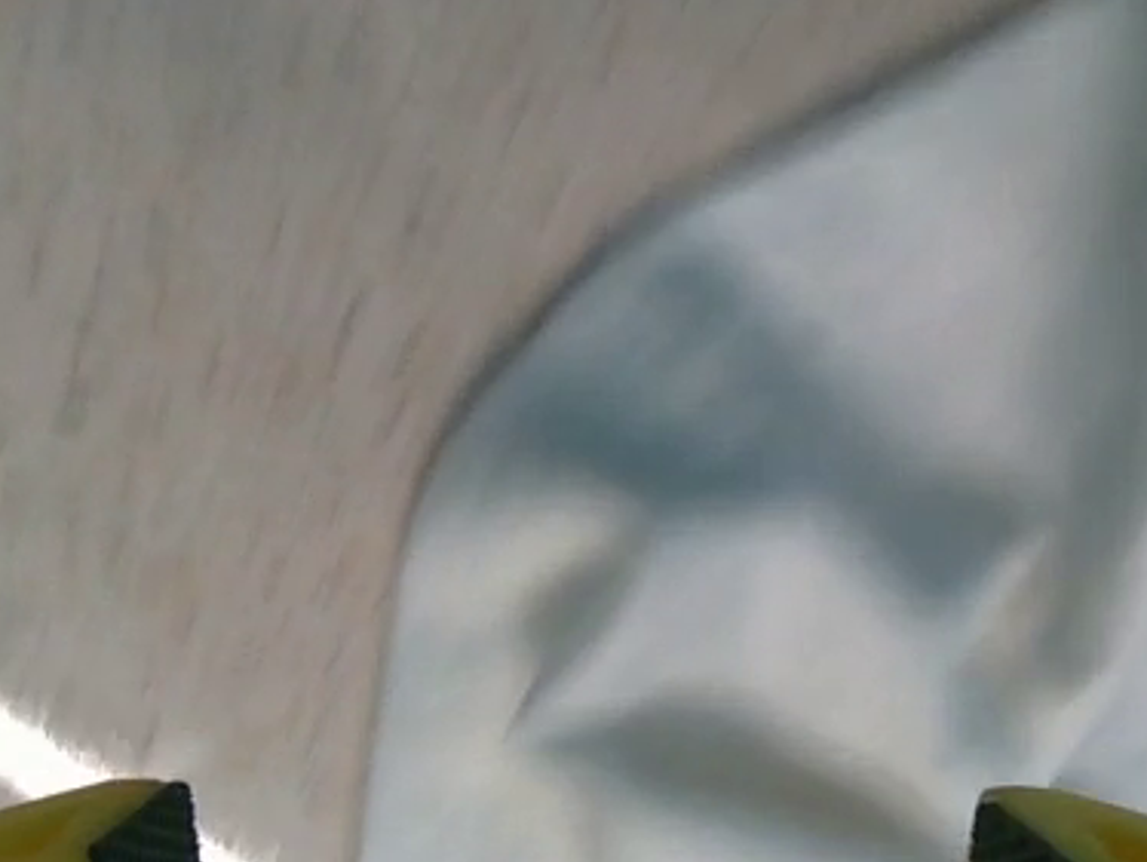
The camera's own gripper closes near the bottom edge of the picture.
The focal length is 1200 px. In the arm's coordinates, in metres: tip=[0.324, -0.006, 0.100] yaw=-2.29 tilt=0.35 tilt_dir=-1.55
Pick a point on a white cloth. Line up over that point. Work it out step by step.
White cloth: at (1065, 424)
Going straight down, the gripper lands at: (417, 493)
Error right in the picture: about 0.109 m
Error up in the picture: about 0.004 m
Picture right, in the arm's axes = (cos(yaw), sin(yaw)) = (cos(-2.29), sin(-2.29)) = (-0.659, -0.752)
Picture up, in the arm's axes = (-sin(yaw), cos(yaw)) = (0.752, -0.659)
Move = error right * picture right + error up * picture up = 0.109 * (-0.659, -0.752) + 0.004 * (0.752, -0.659) = (-0.069, -0.085) m
Goal = tip + move = (0.324, -0.006) + (-0.069, -0.085) = (0.255, -0.091) m
Distance to move = sqrt((-0.069)^2 + (-0.085)^2) = 0.109 m
Lined up before moving (within 0.02 m)? 0.109 >= 0.02, so no
